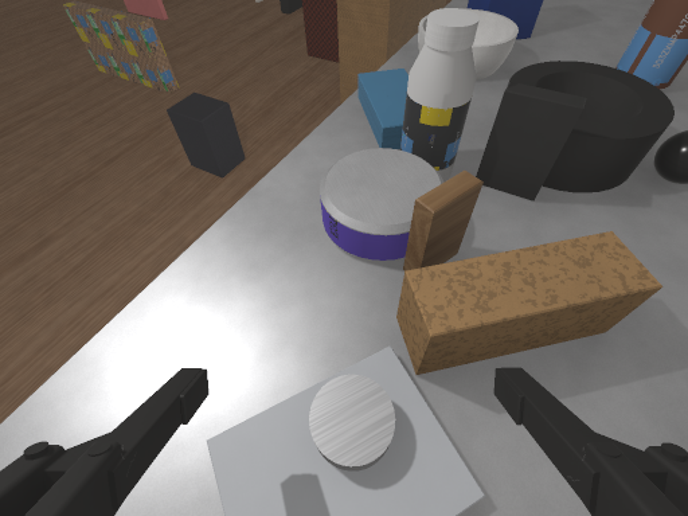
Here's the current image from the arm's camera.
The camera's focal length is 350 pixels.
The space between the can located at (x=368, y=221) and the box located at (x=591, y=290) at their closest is 3.9 cm.
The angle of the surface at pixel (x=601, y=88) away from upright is 0°.
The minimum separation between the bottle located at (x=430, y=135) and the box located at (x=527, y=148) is 1.9 cm.
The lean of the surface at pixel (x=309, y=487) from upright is 90°.
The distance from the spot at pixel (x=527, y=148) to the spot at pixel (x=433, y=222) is 11.5 cm.
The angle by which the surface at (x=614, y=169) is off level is 90°.
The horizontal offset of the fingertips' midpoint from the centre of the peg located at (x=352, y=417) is 0.3 cm.
